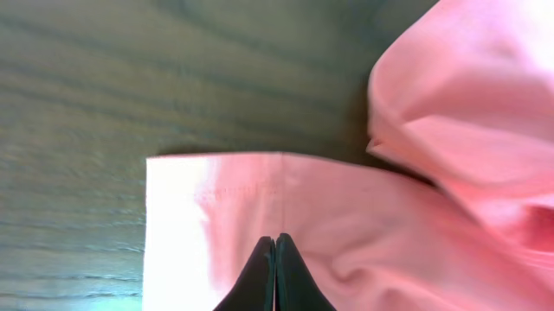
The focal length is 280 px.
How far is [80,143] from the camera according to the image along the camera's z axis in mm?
122

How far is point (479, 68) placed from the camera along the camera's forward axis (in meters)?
0.137

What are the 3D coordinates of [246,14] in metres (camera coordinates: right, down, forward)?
(-0.014, -0.069, 0.138)

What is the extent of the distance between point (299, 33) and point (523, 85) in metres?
0.115

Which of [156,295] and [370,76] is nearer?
[156,295]

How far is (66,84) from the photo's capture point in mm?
124

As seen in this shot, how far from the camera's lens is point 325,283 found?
0.406 feet

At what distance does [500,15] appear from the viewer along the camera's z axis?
147 millimetres

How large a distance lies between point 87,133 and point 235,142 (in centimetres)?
6.5

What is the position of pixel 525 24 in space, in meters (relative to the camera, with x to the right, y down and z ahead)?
(0.133, -0.069, 0.147)

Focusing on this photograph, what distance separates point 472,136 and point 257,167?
93 mm

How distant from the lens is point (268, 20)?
0.138 metres

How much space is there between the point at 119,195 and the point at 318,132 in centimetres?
9.3

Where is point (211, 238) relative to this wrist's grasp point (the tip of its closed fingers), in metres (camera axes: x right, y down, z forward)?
(-0.026, 0.001, 0.024)

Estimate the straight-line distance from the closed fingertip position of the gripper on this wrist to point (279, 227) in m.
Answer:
0.027

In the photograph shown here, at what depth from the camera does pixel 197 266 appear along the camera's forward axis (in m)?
0.119

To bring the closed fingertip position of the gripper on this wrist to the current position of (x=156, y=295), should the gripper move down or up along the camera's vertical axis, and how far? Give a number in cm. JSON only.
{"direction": "down", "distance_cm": 2.5}

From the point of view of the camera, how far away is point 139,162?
124 mm

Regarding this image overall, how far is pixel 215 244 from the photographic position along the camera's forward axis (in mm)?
119

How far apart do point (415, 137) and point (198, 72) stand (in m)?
0.101

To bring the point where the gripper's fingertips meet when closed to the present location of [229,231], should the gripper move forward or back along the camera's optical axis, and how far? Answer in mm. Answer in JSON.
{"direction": "forward", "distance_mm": 25}

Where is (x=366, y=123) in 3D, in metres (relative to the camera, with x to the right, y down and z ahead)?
(0.045, -0.015, 0.138)

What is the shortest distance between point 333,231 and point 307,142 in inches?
1.65

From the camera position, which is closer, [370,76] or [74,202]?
[74,202]
